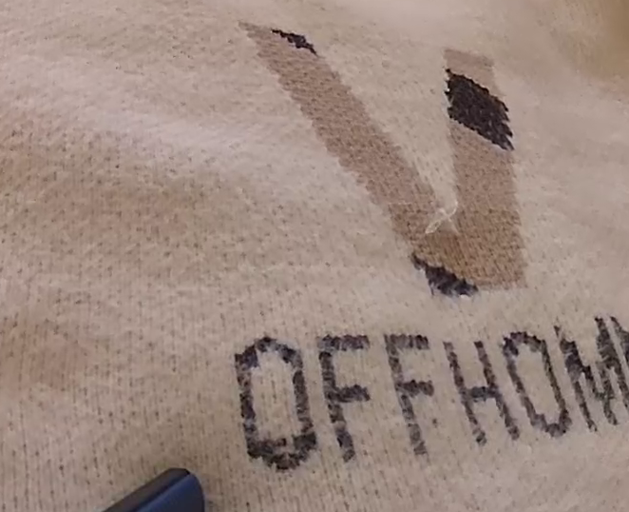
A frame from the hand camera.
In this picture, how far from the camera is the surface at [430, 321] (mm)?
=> 192
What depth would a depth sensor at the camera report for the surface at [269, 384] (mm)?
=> 164
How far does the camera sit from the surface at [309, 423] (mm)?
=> 161
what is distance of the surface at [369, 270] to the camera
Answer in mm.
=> 196
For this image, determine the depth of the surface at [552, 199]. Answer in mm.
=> 243
